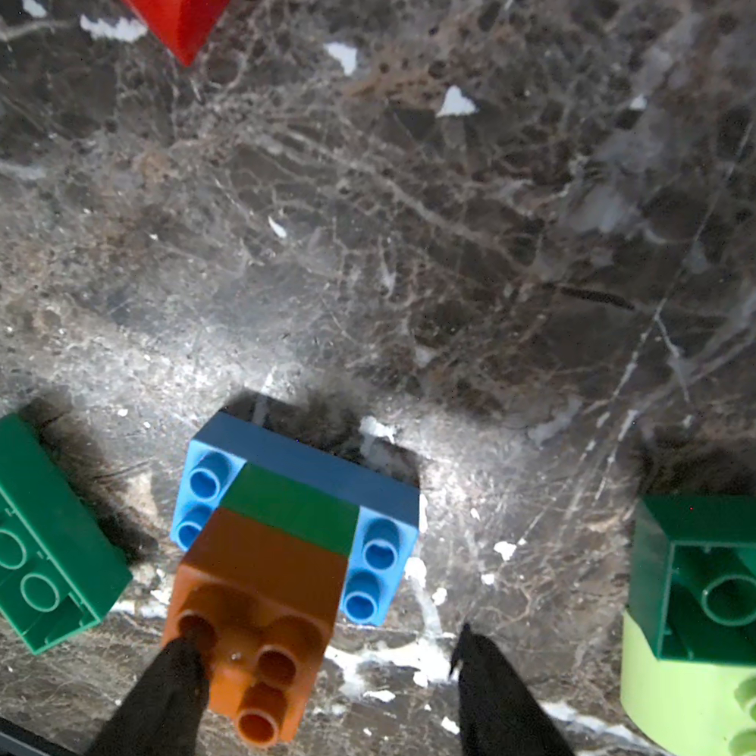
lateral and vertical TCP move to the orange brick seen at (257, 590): 1.3 centimetres left; 0.9 centimetres up
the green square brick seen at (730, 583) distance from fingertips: 10.1 centimetres
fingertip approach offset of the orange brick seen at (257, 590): 0.6 centimetres
